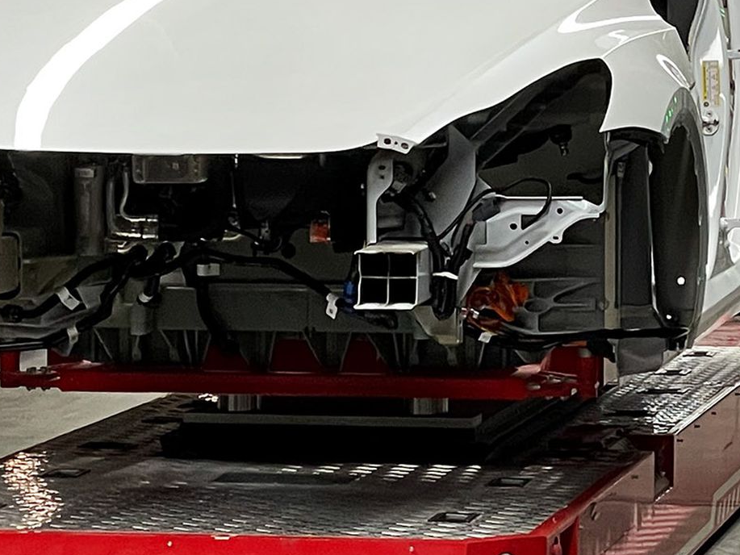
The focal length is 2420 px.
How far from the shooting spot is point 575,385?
514cm

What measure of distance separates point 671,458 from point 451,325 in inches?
42.1

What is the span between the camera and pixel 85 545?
4713mm

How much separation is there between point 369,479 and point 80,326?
2.28ft

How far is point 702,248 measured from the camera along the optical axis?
5.11 m

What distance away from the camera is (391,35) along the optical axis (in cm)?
473

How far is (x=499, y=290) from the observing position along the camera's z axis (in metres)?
4.88

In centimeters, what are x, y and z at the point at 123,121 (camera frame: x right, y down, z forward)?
(-45, -29, 454)

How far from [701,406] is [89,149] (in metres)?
2.14

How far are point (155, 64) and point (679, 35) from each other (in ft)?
4.44

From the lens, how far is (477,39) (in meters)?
4.71

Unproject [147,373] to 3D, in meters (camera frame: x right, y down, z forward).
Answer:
(-0.48, 0.20, 5.29)

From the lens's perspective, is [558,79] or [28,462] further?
[28,462]

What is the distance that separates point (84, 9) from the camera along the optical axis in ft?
16.4

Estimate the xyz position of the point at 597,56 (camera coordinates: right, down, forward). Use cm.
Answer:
(44, -43, 466)

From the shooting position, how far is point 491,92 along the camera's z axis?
14.5 ft

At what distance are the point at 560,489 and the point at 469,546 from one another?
542 mm

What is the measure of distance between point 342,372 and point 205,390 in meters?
0.31

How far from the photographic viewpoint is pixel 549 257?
500 cm
